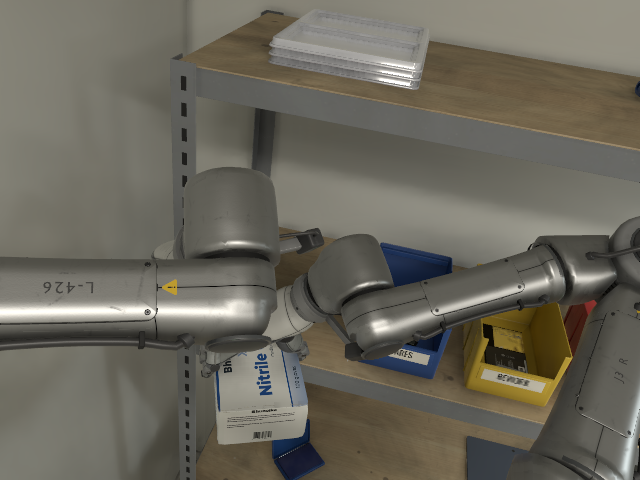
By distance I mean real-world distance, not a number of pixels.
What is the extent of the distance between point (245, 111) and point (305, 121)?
5.57 inches

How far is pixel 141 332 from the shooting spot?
37.5cm

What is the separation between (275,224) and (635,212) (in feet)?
3.38

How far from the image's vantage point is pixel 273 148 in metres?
1.28

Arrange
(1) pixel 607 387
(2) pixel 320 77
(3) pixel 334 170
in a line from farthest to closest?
(3) pixel 334 170 > (2) pixel 320 77 > (1) pixel 607 387

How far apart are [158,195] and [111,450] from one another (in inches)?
23.81

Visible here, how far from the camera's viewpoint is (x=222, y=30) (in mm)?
1164

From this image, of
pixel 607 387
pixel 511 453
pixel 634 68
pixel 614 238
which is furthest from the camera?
pixel 511 453

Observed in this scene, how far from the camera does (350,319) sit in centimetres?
61.3

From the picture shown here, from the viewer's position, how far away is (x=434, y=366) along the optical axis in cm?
96.9

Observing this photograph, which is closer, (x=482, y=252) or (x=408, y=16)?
(x=408, y=16)

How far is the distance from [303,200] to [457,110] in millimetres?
658

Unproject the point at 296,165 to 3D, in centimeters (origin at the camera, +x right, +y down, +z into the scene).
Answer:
(-5.6, -17.6, 128.8)

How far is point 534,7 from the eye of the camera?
1.02 metres

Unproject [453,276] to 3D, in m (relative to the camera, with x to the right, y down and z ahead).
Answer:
(0.154, 0.042, 0.629)

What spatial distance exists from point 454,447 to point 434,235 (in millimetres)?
606

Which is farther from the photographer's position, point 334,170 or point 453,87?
point 334,170

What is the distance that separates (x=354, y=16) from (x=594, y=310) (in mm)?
671

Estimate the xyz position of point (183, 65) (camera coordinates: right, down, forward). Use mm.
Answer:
(-186, -238, 741)

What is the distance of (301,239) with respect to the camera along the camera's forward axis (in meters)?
0.51

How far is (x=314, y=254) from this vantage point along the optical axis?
50.66 inches

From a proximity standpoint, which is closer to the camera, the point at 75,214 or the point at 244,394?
the point at 244,394

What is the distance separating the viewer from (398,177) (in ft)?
4.10
